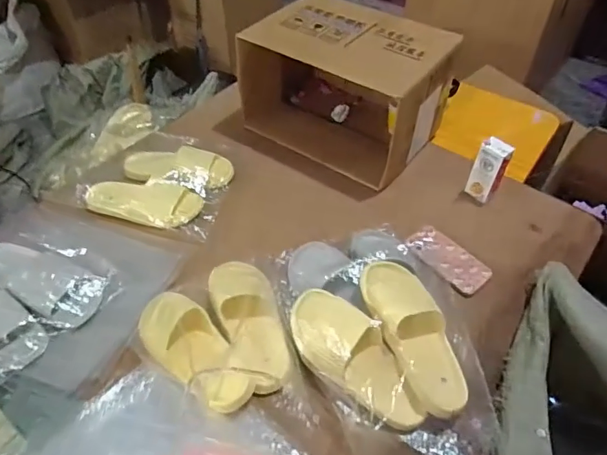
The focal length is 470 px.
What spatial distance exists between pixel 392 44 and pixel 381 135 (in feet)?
0.731

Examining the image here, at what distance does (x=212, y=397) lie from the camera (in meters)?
0.674

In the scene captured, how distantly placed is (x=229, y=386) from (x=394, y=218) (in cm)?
60.7

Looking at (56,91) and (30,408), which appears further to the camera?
(56,91)

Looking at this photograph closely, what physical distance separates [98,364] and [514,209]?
0.814 metres

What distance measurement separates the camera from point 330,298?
2.365 ft

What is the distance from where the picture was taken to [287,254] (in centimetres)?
87.0

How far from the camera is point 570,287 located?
2.423 feet

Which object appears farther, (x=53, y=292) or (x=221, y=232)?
(x=221, y=232)

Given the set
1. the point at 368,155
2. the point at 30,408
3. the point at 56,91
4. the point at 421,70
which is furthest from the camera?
the point at 56,91

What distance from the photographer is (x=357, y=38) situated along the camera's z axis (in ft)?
2.979

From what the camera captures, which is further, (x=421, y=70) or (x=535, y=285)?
(x=421, y=70)

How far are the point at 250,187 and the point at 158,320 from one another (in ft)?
1.571

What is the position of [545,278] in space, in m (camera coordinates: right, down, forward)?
(0.402, 0.085, 0.772)

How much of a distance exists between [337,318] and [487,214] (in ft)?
1.560

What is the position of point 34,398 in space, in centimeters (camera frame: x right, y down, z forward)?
(-39.4, 25.0, 69.0)

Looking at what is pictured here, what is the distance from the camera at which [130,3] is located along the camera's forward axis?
6.697 feet

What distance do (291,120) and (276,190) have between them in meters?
0.175

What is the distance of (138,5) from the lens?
80.73 inches

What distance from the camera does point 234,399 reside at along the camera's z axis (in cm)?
66.6

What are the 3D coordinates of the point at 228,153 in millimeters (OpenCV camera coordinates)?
(-176, -174, 1099)

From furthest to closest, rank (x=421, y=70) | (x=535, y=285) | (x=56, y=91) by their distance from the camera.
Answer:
1. (x=56, y=91)
2. (x=421, y=70)
3. (x=535, y=285)

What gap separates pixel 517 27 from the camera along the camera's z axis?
1757 millimetres
